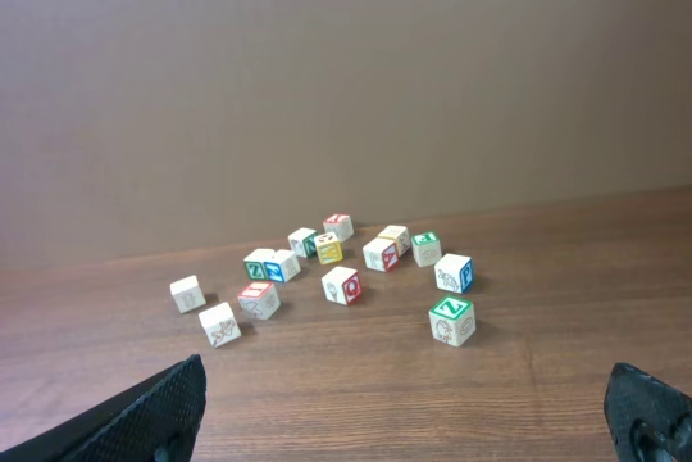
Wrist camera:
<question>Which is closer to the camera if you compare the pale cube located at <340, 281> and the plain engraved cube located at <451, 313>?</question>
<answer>plain engraved cube</answer>
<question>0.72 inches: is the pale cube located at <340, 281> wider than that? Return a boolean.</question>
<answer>True</answer>
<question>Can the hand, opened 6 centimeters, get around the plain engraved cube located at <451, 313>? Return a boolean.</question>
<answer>True</answer>
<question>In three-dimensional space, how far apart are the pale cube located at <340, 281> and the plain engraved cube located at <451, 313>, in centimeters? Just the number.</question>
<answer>14.3</answer>
